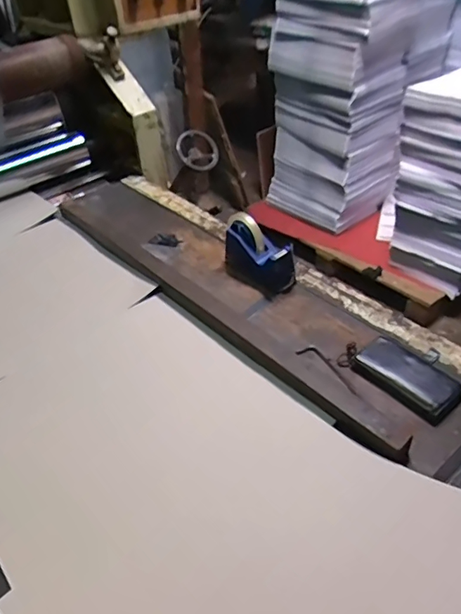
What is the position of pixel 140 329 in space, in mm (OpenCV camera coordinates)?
(-169, 42, 923)

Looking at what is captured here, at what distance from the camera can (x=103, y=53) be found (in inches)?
52.79

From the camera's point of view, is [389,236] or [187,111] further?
[187,111]

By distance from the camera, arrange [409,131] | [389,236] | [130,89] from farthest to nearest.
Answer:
[389,236] → [409,131] → [130,89]

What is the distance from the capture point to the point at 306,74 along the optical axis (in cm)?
218.4

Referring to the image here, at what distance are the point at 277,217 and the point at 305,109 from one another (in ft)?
2.13

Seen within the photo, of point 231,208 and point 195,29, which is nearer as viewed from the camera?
point 195,29

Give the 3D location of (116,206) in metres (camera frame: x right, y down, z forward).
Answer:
(-0.326, -0.288, 1.405)

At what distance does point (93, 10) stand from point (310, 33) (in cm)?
108.0

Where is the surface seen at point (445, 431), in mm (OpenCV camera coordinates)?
(309, 179, 705)

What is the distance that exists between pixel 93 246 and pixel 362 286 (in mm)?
1549

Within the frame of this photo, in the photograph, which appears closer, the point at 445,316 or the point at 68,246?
the point at 68,246

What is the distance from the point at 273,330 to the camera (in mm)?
862

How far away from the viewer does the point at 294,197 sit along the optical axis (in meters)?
2.66

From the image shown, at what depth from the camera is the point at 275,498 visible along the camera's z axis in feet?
2.28

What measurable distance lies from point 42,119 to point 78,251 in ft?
1.94

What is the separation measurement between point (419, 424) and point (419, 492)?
0.14 metres

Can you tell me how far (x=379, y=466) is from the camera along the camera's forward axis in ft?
2.12

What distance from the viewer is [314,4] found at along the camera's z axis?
79.69 inches

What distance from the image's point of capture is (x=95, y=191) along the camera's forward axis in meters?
1.45

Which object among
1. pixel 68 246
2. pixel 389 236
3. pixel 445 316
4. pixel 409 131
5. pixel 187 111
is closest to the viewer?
pixel 68 246

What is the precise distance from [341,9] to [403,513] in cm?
195.5

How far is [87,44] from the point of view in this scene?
1320 millimetres
